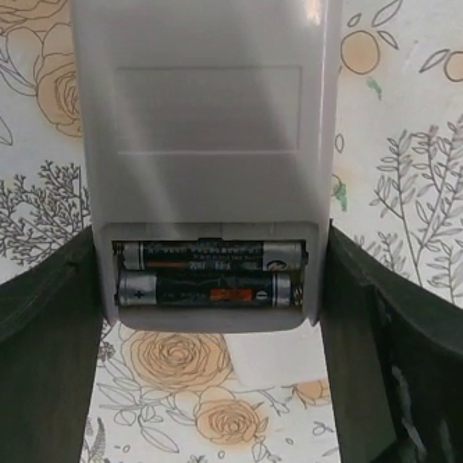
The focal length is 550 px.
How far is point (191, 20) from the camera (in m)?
0.105
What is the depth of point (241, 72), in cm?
10.8
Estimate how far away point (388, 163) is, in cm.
17.1
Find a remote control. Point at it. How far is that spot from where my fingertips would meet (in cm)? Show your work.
Where the fingertips would meet: at (213, 236), depth ≈ 14.9 cm
Remote control: at (205, 34), depth ≈ 10.5 cm
Ahead = object depth - fingertip depth = 10.5 - 14.9 = -4.4 cm
Right of the fingertips ≈ -0.1 cm
Down from the fingertips ≈ -4.5 cm
Total distance = √(ahead² + right² + down²) = √((-4.4)² + (-0.1)² + (-4.5)²) = 6.3 cm
